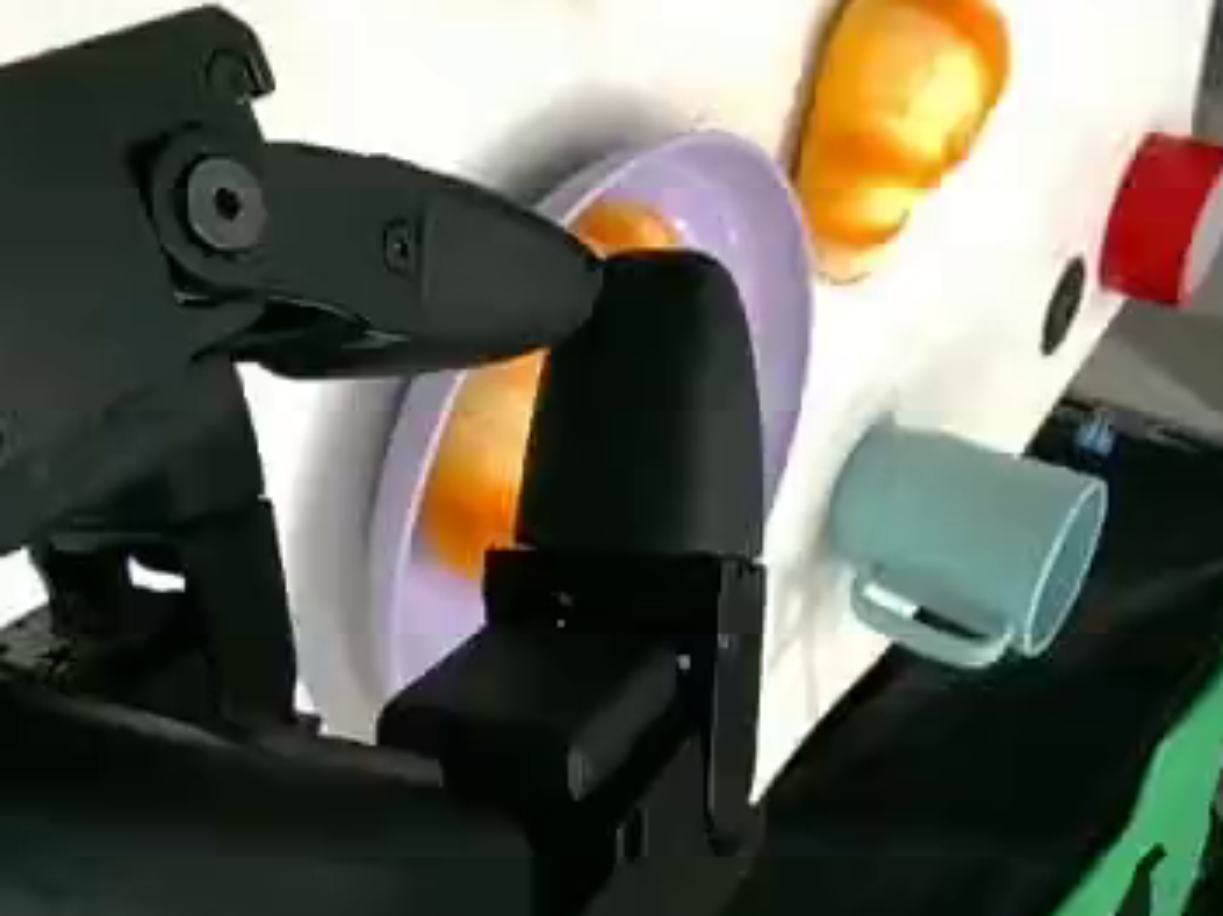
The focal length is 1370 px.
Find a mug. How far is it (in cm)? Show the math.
Location: (973, 541)
Opposite edges: (831, 515), (1078, 588)
Span in the image = sqrt((1078 - 831)^2 + (588 - 515)^2) = 258 px
True span: about 10.8 cm
Distance from the camera = focal length * true span / span in the image = 1370 * 10.8 / 258 = 57.3 cm
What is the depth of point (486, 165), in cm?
32.3
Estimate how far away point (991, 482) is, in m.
0.55
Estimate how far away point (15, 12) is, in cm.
21.6
